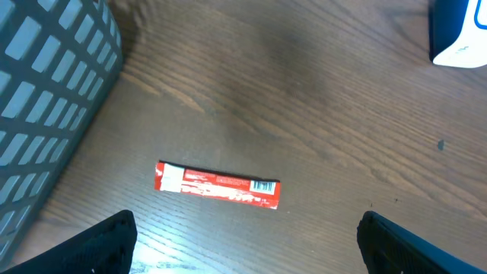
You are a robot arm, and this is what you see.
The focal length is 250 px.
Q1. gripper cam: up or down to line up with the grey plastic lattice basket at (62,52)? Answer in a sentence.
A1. Go up to aim at the grey plastic lattice basket.

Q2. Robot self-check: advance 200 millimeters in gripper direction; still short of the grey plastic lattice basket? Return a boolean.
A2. false

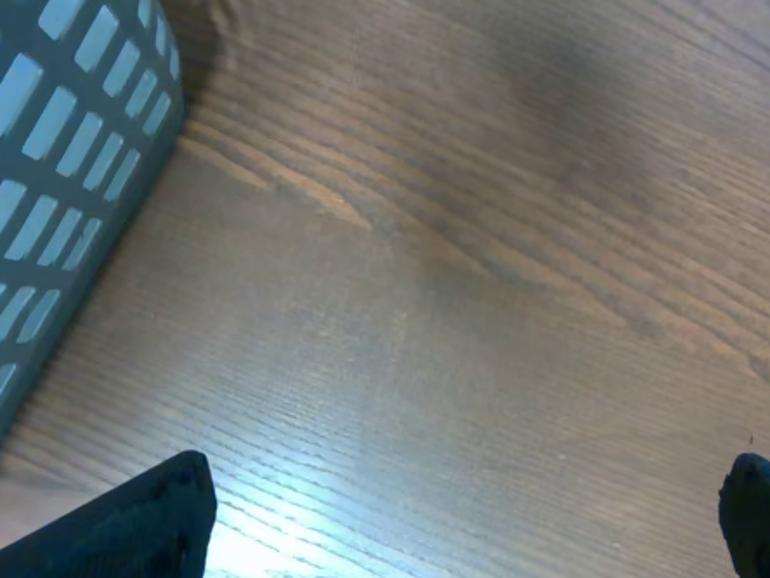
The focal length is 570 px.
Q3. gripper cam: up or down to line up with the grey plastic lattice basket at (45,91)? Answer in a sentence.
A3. Go up to aim at the grey plastic lattice basket.

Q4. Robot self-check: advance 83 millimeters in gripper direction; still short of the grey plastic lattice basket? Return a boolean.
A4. true

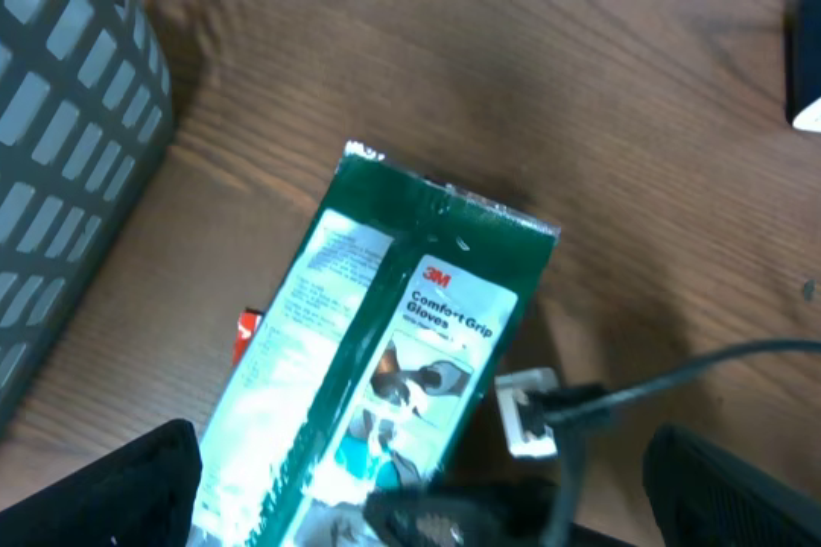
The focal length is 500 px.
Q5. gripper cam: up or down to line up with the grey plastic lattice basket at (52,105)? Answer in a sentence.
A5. Go up to aim at the grey plastic lattice basket.

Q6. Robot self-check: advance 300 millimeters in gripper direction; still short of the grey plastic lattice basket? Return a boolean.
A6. false

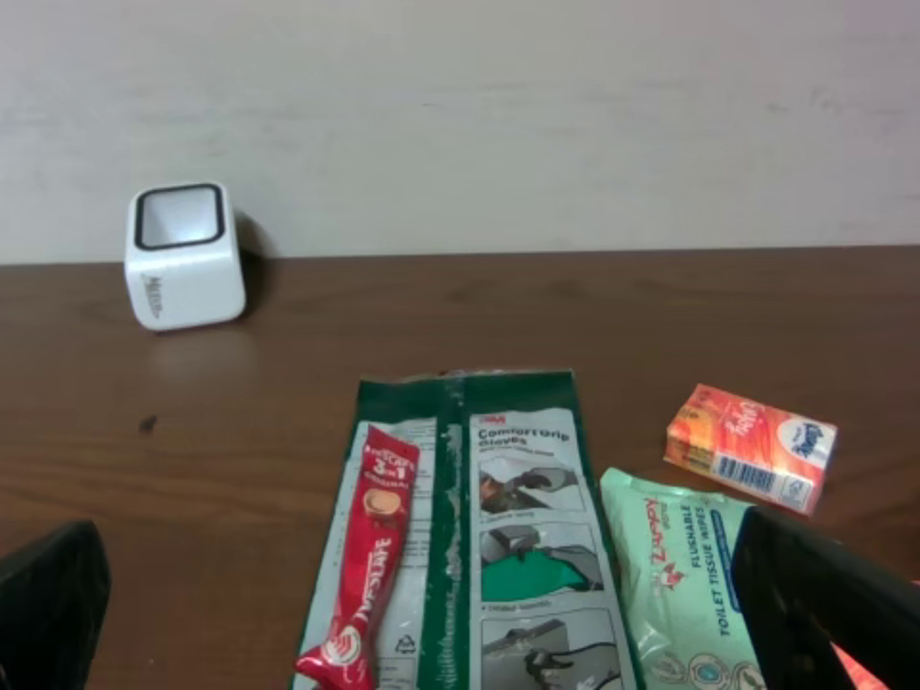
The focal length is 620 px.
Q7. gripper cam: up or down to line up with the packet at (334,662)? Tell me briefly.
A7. Go down to aim at the packet at (334,662).

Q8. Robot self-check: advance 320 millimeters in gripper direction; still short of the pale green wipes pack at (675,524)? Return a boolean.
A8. false

